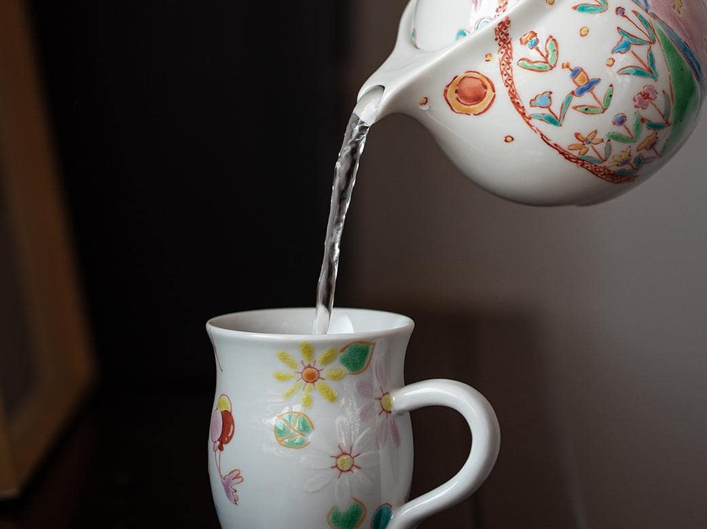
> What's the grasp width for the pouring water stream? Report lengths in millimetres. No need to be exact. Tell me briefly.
Roughly 7 millimetres.
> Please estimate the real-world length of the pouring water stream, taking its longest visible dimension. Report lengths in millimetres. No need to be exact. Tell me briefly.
About 97 millimetres, I think.
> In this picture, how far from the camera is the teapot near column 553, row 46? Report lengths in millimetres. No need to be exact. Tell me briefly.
It's 612 millimetres away.
